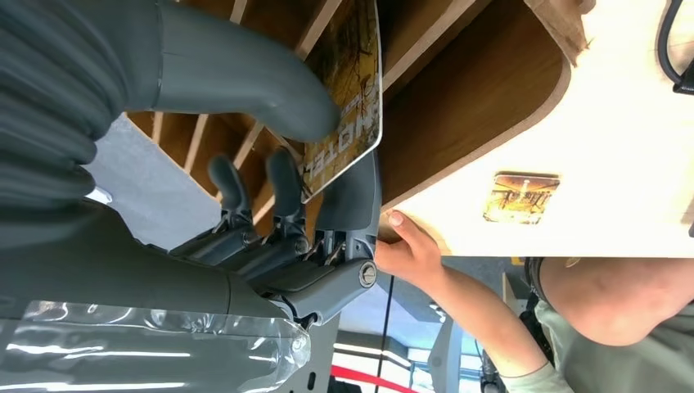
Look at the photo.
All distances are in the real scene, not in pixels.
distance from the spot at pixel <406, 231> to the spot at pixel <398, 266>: 5.7 cm
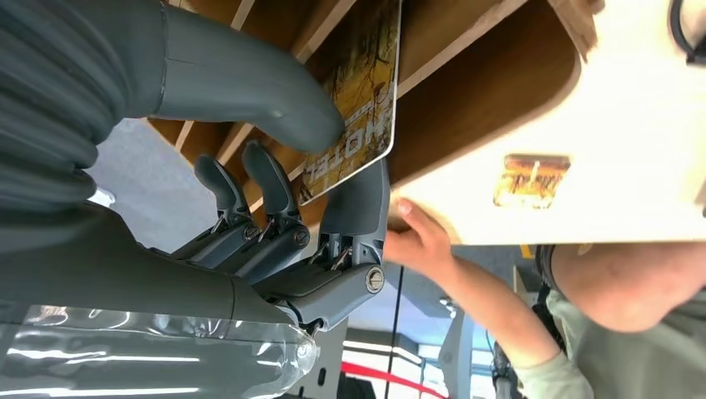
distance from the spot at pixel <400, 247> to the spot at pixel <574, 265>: 27.1 cm
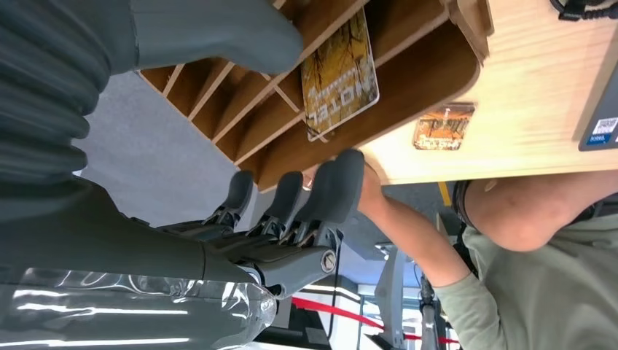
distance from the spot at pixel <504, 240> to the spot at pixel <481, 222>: 5.0 cm
